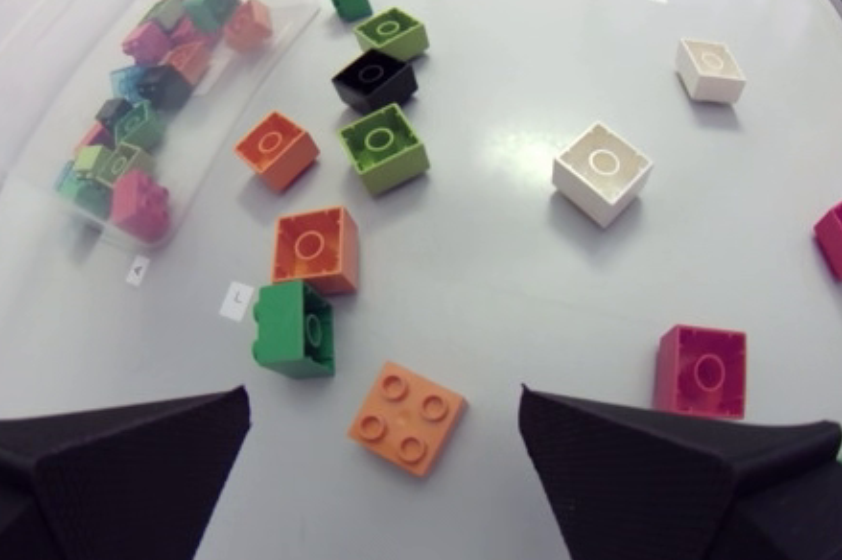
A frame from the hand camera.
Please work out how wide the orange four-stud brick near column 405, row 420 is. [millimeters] Around 32 millimeters
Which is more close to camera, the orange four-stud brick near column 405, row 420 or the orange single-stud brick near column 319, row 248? The orange four-stud brick
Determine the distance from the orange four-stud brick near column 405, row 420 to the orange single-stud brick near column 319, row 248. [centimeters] Around 8.4 centimeters
